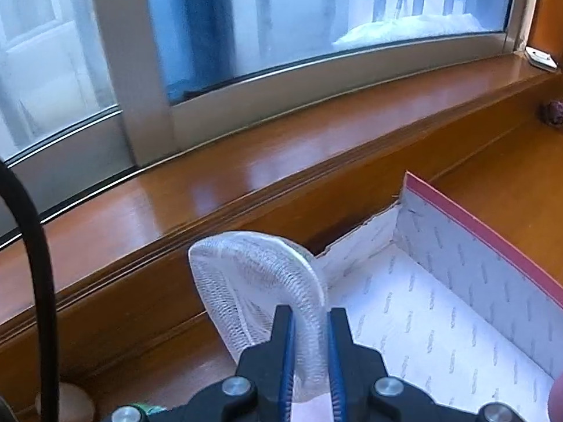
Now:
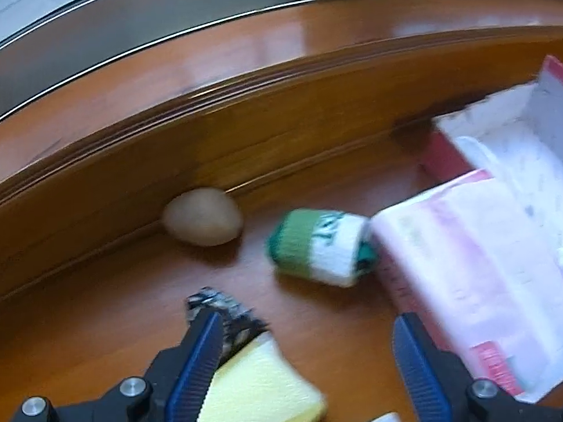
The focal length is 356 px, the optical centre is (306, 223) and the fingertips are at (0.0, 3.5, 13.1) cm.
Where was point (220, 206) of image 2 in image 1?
[71, 401]
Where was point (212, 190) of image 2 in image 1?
[66, 385]
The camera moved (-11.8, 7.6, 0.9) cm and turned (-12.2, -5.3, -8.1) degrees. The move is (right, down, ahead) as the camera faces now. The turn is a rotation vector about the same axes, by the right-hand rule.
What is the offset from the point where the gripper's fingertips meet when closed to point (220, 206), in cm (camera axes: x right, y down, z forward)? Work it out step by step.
Match in image 1: (71, 401)
Lens distortion: too large to triangulate
Depth by eye ≈ 23.7 cm
Right of the camera = (x - centre x) × depth / focal length = (220 - 306) × 23.7 / 356 = -5.7 cm
Down from the camera = (y - centre y) × depth / focal length = (206 - 223) × 23.7 / 356 = -1.1 cm
Offset = (right, down, depth) - fingertips = (-5.7, -1.1, 23.7) - (0.0, 3.5, 13.1) = (-5.7, -4.6, 10.6) cm
Would the fingertips close on that exact spot? no
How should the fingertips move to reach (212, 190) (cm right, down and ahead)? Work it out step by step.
Match in image 1: (66, 385)
Lens distortion: too large to triangulate
Depth by eye ≈ 23.9 cm
Right of the camera ≈ -6.5 cm
Down from the camera ≈ -2.3 cm
Offset = (right, down, depth) - fingertips = (-6.5, -2.3, 23.9) - (0.0, 3.5, 13.1) = (-6.5, -5.8, 10.8) cm
Would the fingertips close on that exact spot? no
